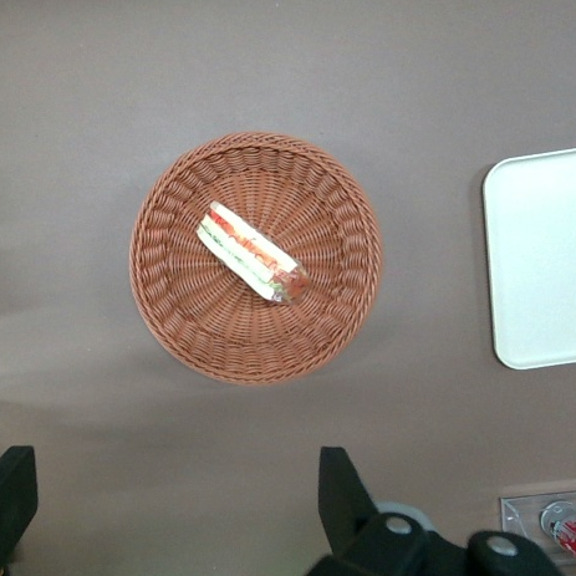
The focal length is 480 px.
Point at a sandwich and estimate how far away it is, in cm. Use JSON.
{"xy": [250, 255], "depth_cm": 51.9}
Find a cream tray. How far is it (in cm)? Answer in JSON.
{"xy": [556, 256], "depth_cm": 59.8}
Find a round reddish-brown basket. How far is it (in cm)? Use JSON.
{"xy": [178, 319], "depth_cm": 60.8}
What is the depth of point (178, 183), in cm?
56.8
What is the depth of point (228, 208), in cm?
58.8
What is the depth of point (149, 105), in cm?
59.0
